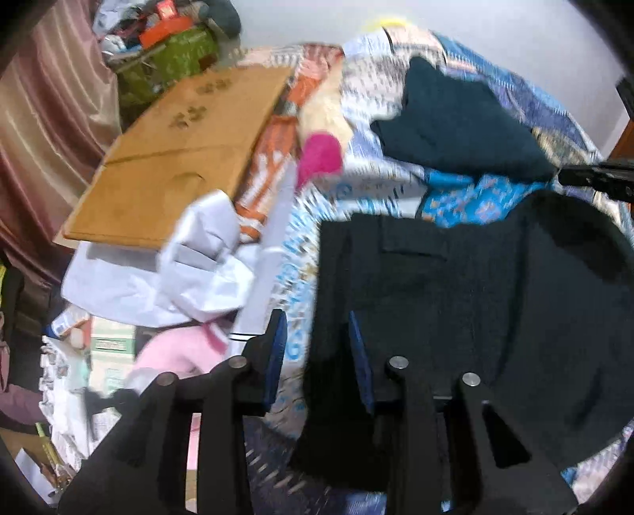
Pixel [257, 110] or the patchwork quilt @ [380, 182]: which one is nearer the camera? the patchwork quilt @ [380, 182]
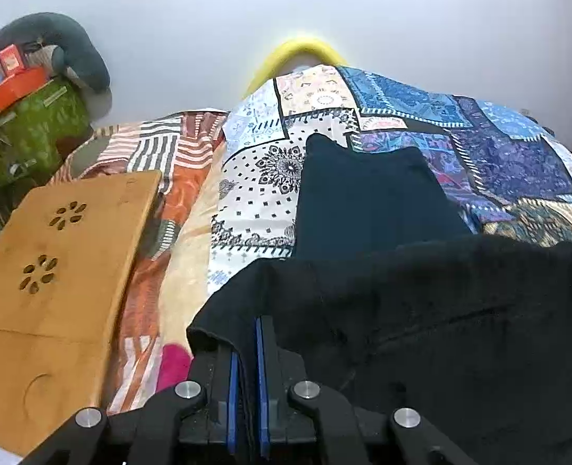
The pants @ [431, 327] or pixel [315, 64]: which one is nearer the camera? the pants @ [431, 327]
